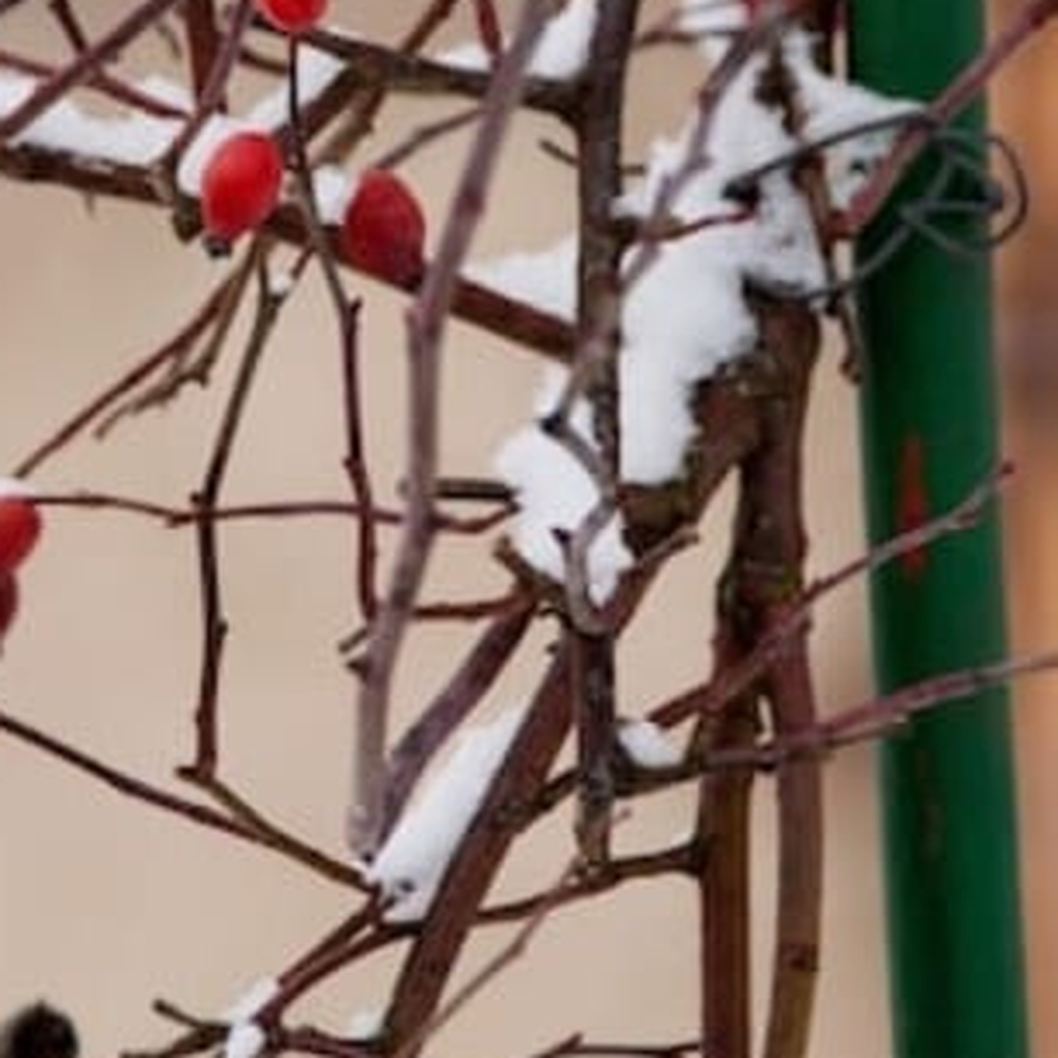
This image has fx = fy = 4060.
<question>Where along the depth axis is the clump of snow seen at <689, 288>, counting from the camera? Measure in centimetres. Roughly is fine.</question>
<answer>The depth is 56 cm.</answer>
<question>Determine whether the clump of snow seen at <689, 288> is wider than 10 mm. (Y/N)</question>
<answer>Y</answer>
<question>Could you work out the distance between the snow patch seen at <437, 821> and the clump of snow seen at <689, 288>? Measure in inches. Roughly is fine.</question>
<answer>It comes to 3 in.</answer>
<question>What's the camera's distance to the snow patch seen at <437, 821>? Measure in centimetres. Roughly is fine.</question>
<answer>Around 56 cm.</answer>
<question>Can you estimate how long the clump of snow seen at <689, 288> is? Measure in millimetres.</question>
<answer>Roughly 78 mm.</answer>
